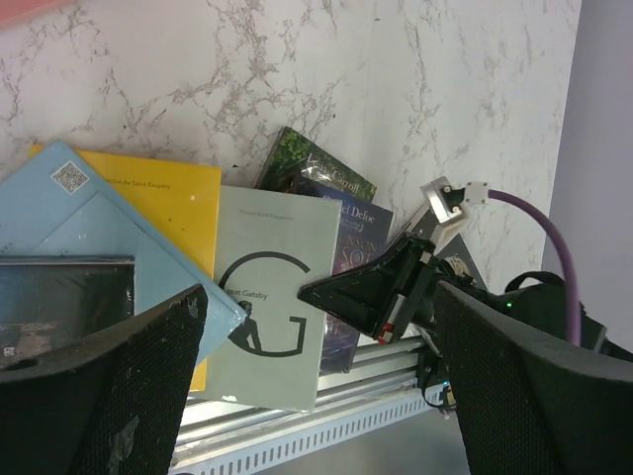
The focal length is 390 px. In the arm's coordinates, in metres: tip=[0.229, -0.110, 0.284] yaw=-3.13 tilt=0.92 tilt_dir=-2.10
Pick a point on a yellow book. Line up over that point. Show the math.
Yellow book: at (176, 195)
Where the gripper would land: (171, 230)
Offset right in the picture ≈ 0.007 m
Offset up in the picture ≈ 0.031 m
Picture right, in the arm's axes = (cos(yaw), sin(yaw)) = (cos(-3.13), sin(-3.13)) = (-1.000, -0.012)
Picture up, in the arm's axes = (-sin(yaw), cos(yaw)) = (0.012, -1.000)
Move = offset right * picture right + offset up * picture up = 0.007 * (-1.000, -0.012) + 0.031 * (0.012, -1.000) = (-0.007, -0.031) m
Target = tip + move = (0.229, -0.110) + (-0.007, -0.031) = (0.222, -0.141) m
Distance to move = sqrt((-0.007)^2 + (-0.031)^2) = 0.032 m
Already lined up (within 0.02 m)? 0.032 >= 0.02, so no
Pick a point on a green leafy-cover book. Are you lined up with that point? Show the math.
Green leafy-cover book: at (293, 157)
Where the gripper would land: (171, 230)
Offset right in the picture ≈ 0.138 m
Offset up in the picture ≈ 0.070 m
Picture right, in the arm's axes = (cos(yaw), sin(yaw)) = (cos(-3.13), sin(-3.13)) = (-1.000, -0.012)
Picture up, in the arm's axes = (-sin(yaw), cos(yaw)) = (0.012, -1.000)
Move = offset right * picture right + offset up * picture up = 0.138 * (-1.000, -0.012) + 0.070 * (0.012, -1.000) = (-0.137, -0.072) m
Target = tip + move = (0.229, -0.110) + (-0.137, -0.072) = (0.092, -0.182) m
Distance to move = sqrt((-0.137)^2 + (-0.072)^2) = 0.155 m
Lined up (within 0.02 m)? 0.155 >= 0.02, so no
